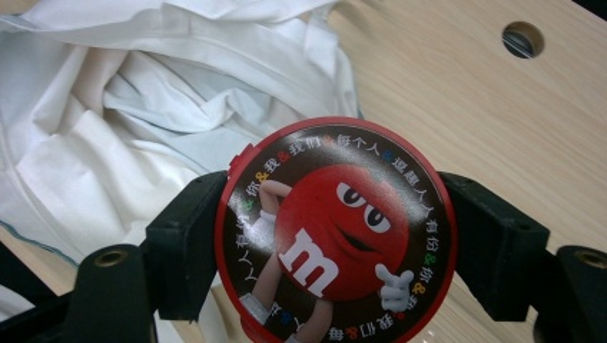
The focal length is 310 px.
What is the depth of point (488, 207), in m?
0.072
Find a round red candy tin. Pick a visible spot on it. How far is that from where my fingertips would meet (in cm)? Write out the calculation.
Where the fingertips would meet: pixel (327, 189), depth ≈ 11.2 cm
Round red candy tin: pixel (337, 232), depth ≈ 7.7 cm
Ahead = object depth - fingertip depth = 7.7 - 11.2 = -3.5 cm
Right of the fingertips ≈ 0.0 cm
Down from the fingertips ≈ 0.9 cm
Total distance = √(ahead² + right² + down²) = √((-3.5)² + 0.0² + 0.9²) = 3.6 cm
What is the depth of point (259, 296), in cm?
7.6
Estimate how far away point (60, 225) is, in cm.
25.1
